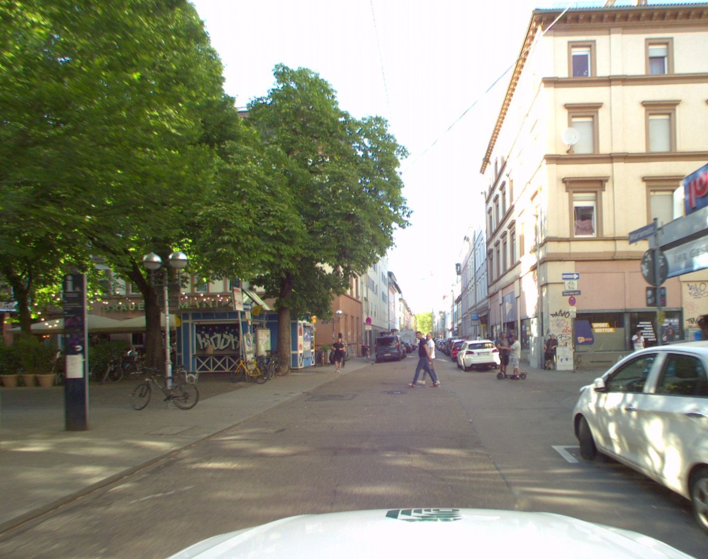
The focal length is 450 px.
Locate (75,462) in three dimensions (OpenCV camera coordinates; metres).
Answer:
(-3.65, 2.44, 6.29)

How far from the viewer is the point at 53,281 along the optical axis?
24671 mm

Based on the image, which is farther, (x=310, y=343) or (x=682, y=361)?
(x=310, y=343)

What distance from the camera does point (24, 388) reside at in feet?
59.9

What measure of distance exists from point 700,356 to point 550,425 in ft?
14.0

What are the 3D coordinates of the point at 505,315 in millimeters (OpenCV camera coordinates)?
(10629, 2452, 30024)

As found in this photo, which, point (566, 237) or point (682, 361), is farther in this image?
point (566, 237)

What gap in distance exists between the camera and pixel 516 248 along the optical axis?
26803 millimetres

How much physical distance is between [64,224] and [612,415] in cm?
874

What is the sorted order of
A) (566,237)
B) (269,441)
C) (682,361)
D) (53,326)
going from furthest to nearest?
(53,326)
(566,237)
(269,441)
(682,361)

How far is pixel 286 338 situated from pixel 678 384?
18366mm

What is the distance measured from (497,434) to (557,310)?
14.6 metres

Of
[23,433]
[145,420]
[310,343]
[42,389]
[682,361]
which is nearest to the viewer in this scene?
[682,361]

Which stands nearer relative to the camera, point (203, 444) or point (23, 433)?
point (203, 444)

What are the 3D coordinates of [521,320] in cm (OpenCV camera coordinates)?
(985, 232, 2506)

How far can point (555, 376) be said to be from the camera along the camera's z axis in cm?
1650

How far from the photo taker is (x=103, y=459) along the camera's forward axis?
640 cm

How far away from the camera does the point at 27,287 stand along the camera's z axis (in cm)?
2300

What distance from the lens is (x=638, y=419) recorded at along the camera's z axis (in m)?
3.91

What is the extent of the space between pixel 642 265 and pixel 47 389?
64.6 feet

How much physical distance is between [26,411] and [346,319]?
2472 cm

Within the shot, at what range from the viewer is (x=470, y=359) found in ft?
67.2

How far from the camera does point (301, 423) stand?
8389 mm
